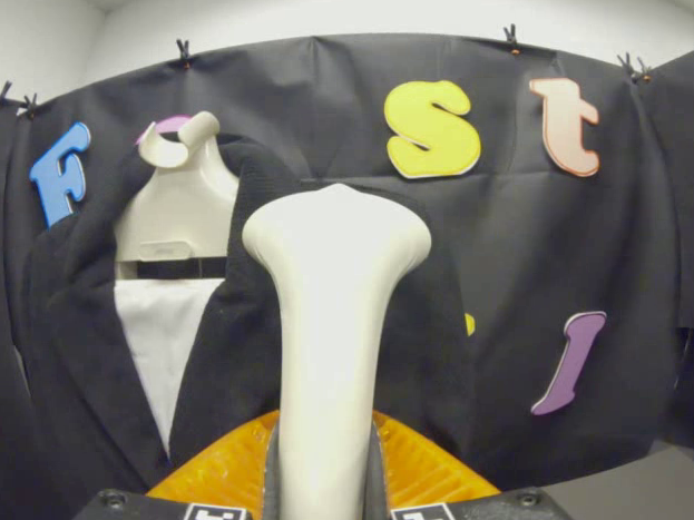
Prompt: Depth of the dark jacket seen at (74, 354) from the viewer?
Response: 21.7 centimetres

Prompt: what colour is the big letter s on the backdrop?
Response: the letter s is yellow.

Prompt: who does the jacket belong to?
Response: can't tell from the photo

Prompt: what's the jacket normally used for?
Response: wearing over other clothes

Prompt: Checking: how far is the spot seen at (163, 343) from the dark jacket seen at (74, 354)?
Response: 8.6 centimetres

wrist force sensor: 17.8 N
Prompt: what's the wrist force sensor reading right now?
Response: 17.8 N

